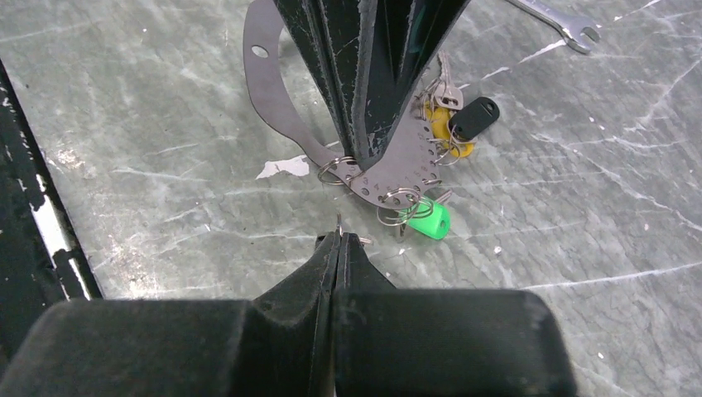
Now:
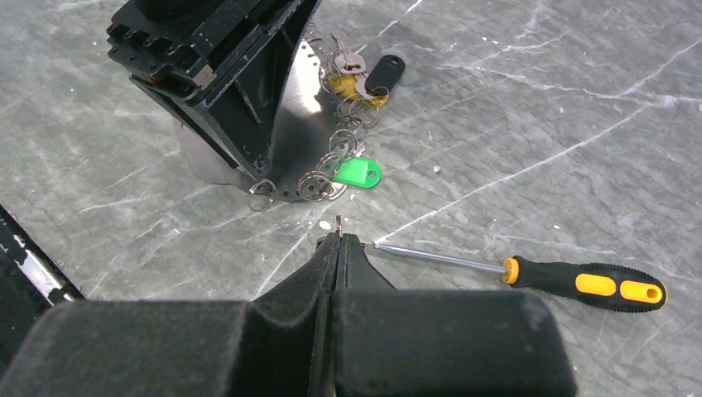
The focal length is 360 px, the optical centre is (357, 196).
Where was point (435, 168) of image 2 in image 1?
[497, 248]
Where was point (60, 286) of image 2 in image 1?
[68, 248]
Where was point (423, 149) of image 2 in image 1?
[490, 223]
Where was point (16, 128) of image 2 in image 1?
[74, 54]
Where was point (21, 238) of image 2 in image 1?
[43, 180]
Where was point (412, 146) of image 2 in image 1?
[480, 216]
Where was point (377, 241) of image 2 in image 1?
hidden
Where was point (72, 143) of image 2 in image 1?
[127, 90]
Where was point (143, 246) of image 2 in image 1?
[168, 232]
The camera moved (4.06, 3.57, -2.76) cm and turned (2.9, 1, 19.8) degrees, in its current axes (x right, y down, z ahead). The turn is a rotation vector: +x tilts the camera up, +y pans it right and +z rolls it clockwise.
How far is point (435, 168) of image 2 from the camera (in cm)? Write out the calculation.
Match in image 1: (497, 248)
Lens distortion: small
Without the rotation = (497, 248) rotated by (-2.9, -1, -19.8) degrees = (503, 216)
Disparity in x = 503 - 435 = 68 px
Pixels from centre = 503 - 357 = 146 px
Depth = (focal length × move right - pixels from centre × move ahead) / disparity = (360 × 4.06 - 146 × (-2.76)) / 68 = (1461.6 - (-402.96)) / 68 = 1864.56 / 68 = 27.4 cm
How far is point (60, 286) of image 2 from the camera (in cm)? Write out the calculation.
Match in image 1: (68, 248)
Lens distortion: small
Without the rotation = (68, 248) rotated by (-2.9, -1, -19.8) degrees = (92, 366)
Disparity in y = 366 - 286 = 80 px
Pixels from centre = 366 - 196 = 170 px
Depth = (focal length × move down - pixels from centre × move ahead) / disparity = (360 × 3.57 - 170 × (-2.76)) / 80 = (1285.2 - (-469.2)) / 80 = 1754.4 / 80 = 21.9 cm
